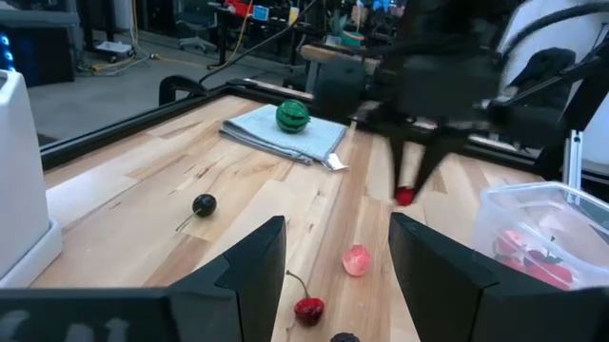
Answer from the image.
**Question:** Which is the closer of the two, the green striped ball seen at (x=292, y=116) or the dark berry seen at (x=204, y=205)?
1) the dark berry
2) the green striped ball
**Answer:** 1)

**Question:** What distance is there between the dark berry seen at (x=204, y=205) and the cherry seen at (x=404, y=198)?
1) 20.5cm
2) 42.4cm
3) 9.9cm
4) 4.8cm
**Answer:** 1)

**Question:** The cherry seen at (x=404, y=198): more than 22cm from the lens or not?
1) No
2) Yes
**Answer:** 2)

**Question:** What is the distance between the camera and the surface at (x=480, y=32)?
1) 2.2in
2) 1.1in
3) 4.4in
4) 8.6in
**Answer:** 4)

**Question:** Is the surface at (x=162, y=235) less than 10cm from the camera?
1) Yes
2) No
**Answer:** 2)

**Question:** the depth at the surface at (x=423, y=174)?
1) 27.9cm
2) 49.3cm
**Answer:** 1)

